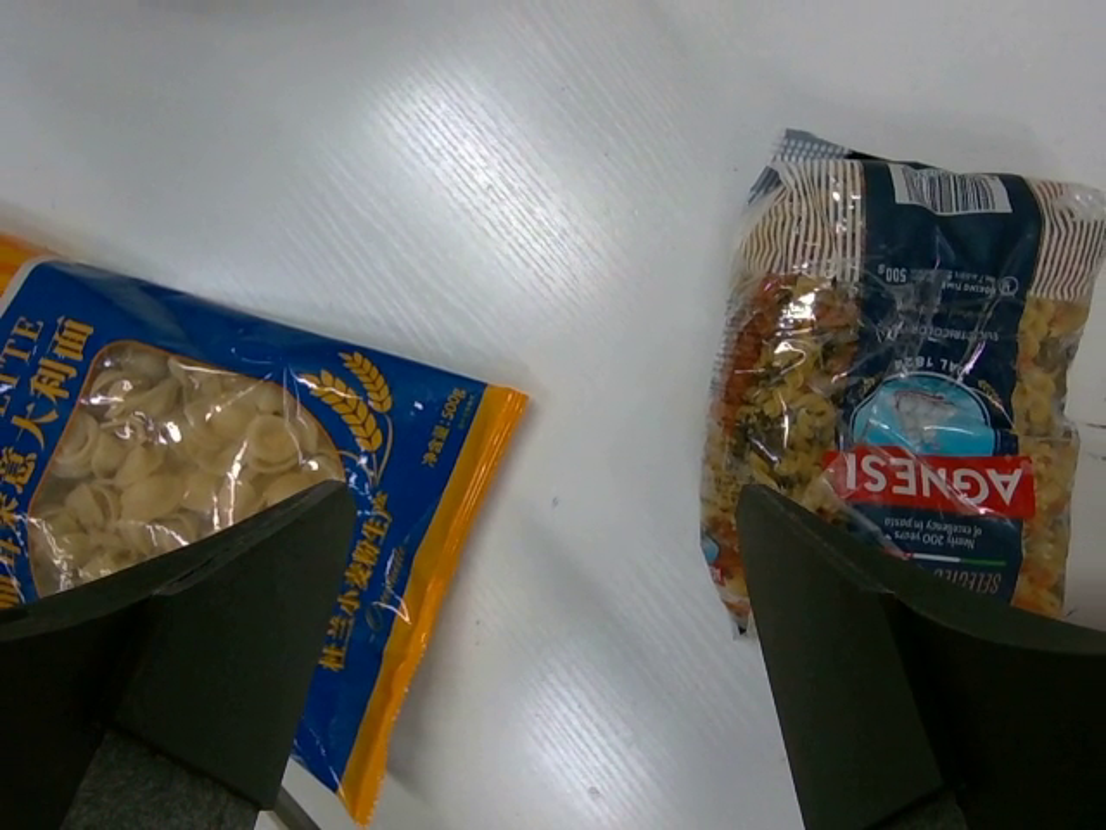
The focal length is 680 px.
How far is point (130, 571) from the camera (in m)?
0.094
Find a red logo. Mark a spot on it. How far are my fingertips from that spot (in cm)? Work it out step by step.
Where the fingertips would meet: at (541, 497), depth ≈ 14.9 cm
Red logo: at (977, 485), depth ≈ 23.4 cm
Forward = object depth − fingertip depth = 23.4 − 14.9 = 8.5 cm
Right of the fingertips ≈ 14.8 cm
Down from the fingertips ≈ 0.7 cm
Straight-line distance = √(forward² + right² + down²) = √(8.5² + 14.8² + 0.7²) = 17.1 cm
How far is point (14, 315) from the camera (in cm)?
27.6
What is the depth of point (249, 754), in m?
0.104
